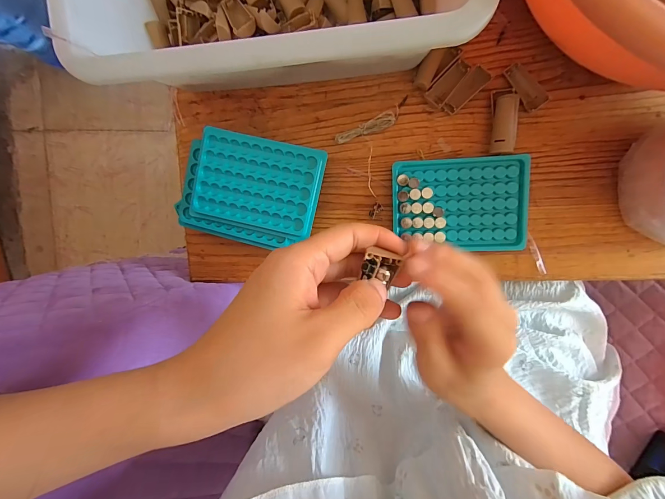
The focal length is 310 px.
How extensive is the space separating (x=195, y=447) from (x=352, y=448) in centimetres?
18.5

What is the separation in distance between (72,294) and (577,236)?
1.633ft

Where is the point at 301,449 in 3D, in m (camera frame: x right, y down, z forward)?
(-0.021, 0.137, 0.214)

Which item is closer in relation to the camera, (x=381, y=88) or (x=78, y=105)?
(x=381, y=88)

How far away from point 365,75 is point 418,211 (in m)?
0.152

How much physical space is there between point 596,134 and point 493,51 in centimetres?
13.0

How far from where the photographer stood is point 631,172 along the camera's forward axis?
0.288 metres

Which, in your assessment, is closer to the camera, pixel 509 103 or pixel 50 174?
pixel 509 103

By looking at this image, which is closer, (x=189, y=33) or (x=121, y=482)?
(x=121, y=482)

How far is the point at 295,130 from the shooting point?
0.346 m

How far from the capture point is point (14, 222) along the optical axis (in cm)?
98.4

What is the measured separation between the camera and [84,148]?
0.894 meters

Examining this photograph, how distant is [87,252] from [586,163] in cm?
122.4

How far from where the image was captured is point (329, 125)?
342mm

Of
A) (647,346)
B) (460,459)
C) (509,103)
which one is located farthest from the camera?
(647,346)

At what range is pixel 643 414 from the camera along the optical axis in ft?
1.346

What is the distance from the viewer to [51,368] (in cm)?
18.9

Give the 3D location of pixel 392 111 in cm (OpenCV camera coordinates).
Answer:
(6.3, -14.3, 32.6)

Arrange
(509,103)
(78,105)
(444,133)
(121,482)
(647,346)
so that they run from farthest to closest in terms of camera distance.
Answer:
(78,105), (647,346), (444,133), (509,103), (121,482)

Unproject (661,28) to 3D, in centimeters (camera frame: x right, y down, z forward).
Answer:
(18.1, -12.2, 17.3)

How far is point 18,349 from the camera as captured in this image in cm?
19.1

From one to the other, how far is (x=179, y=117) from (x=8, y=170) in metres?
1.011

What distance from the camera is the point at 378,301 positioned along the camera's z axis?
151mm
